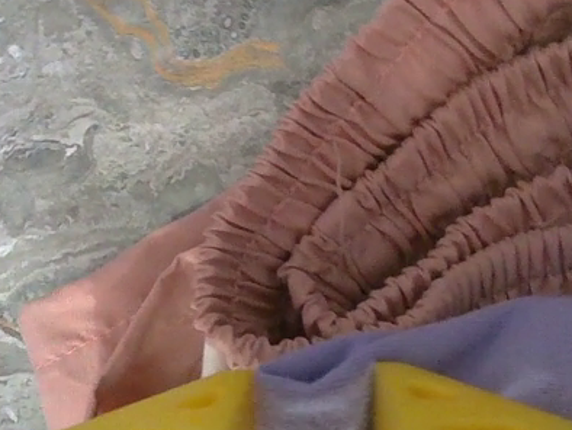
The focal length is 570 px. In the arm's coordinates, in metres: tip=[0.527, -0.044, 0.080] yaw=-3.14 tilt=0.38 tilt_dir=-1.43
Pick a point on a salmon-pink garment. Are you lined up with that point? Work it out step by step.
Salmon-pink garment: at (481, 151)
Spot straight below the gripper: (314, 394)
Offset right in the image ≈ 0.031 m
Offset up in the image ≈ 0.039 m
Image right, in the arm's axes = (cos(yaw), sin(yaw)) = (cos(-3.14), sin(-3.14)) = (-1.000, -0.002)
Image up, in the arm's axes = (-sin(yaw), cos(yaw)) = (0.002, -1.000)
Move = offset right × image right + offset up × image up = 0.031 × (-1.000, -0.002) + 0.039 × (0.002, -1.000) = (-0.031, -0.039) m
Target = tip + move = (0.527, -0.044) + (-0.031, -0.039) = (0.496, -0.083) m
Distance to move = √((-0.031)² + (-0.039)²) = 0.050 m
Lined up (within 0.02 m)? 0.050 ≥ 0.02, so no
